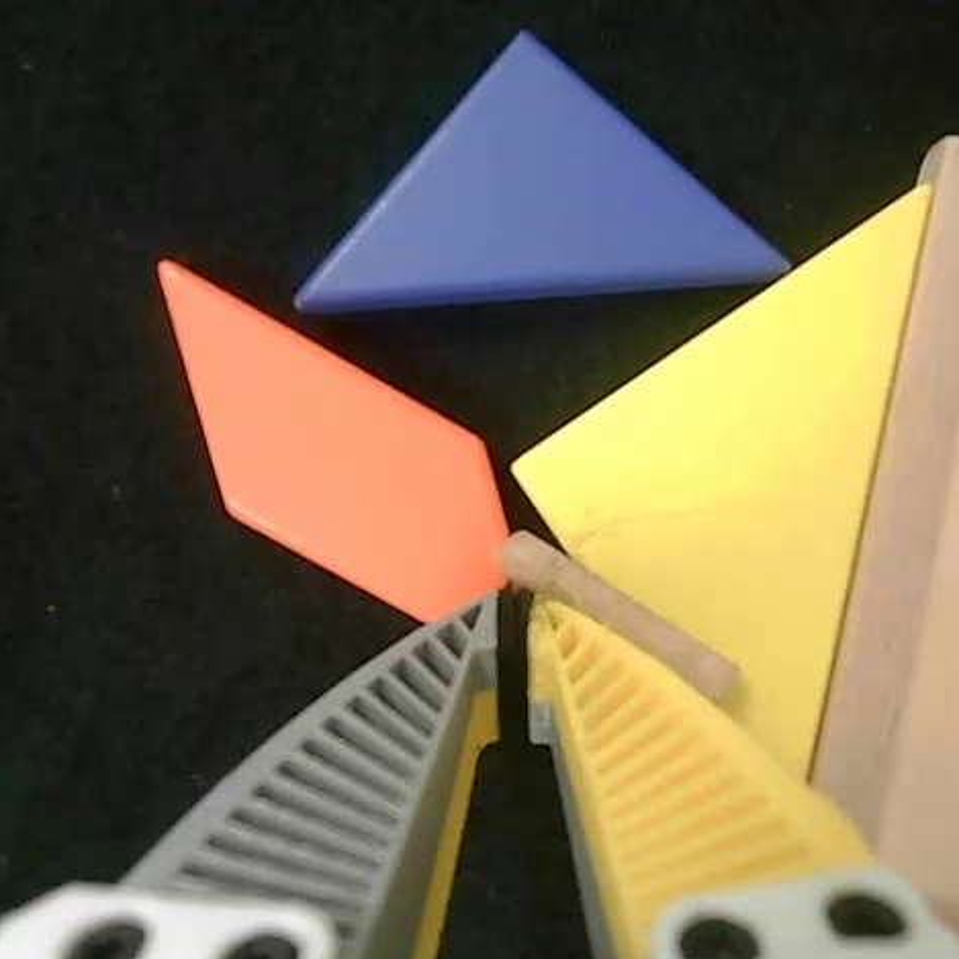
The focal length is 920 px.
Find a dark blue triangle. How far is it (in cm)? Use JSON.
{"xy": [534, 195], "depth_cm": 12.8}
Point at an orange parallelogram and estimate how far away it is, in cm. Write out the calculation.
Location: (330, 450)
Edge pixels: (265, 535), (361, 368)
Apparent span = sqrt((361 - 265)^2 + (535 - 368)^2) = 193 px
True span ≈ 2.6 cm
Distance = focal length * true span / apparent span = 920 * 2.6 / 193 = 12.4 cm
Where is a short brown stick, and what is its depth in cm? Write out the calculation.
Location: (626, 614)
Edge pixels: (502, 549), (738, 692)
Apparent span = sqrt((738 - 502)^2 + (692 - 549)^2) = 276 px
True span ≈ 4.0 cm
Distance = focal length * true span / apparent span = 920 * 4.0 / 276 = 13.3 cm
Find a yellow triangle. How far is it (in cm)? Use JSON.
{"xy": [749, 420], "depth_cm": 13.7}
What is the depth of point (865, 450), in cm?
13.9
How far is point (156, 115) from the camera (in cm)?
13.5
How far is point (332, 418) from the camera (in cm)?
12.7
